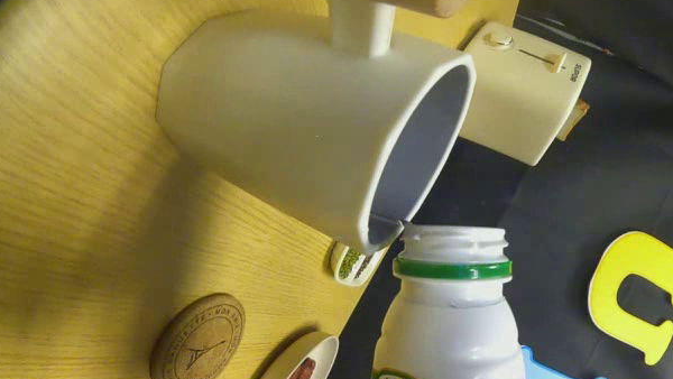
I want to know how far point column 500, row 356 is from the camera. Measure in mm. about 88 mm
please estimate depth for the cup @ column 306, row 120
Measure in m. about 0.107 m
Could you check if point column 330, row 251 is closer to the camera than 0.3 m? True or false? false
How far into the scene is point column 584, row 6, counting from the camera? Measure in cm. about 65.2 cm
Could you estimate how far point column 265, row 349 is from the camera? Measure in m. about 0.385 m
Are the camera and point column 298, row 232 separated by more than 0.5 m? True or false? false
